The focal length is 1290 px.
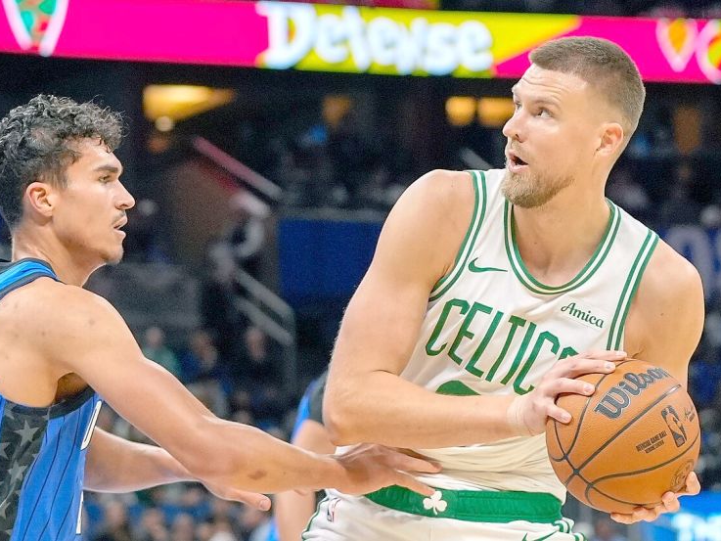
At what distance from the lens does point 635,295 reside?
369 cm

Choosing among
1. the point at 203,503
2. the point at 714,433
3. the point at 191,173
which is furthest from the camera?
the point at 191,173

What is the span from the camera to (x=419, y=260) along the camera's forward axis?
356 centimetres

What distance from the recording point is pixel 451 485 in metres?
3.68

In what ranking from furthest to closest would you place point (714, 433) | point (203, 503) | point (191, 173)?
point (191, 173) > point (714, 433) > point (203, 503)

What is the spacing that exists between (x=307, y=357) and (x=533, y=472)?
1245cm

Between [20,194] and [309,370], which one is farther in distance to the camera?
[309,370]

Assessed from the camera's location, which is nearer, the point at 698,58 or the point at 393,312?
the point at 393,312

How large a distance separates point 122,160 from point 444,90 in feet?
18.3

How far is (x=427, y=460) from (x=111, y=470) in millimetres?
1024

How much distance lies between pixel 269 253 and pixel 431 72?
311cm

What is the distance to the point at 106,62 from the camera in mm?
18845

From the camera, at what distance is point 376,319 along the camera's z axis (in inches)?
137

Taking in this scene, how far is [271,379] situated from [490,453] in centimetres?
1117

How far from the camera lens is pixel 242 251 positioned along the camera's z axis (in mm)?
16066

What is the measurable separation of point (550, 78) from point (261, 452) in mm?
1300

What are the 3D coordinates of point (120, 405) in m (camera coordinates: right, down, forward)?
(-0.62, 0.35, 3.30)

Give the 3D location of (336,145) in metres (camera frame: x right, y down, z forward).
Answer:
(-0.36, -1.85, 19.03)

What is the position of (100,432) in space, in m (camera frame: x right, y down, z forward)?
(-0.83, 0.52, 4.09)

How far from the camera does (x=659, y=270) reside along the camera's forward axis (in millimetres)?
3713

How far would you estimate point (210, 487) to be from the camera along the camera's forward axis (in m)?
3.84

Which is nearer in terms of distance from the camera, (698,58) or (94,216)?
(94,216)

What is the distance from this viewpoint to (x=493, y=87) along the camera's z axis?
20.1 m
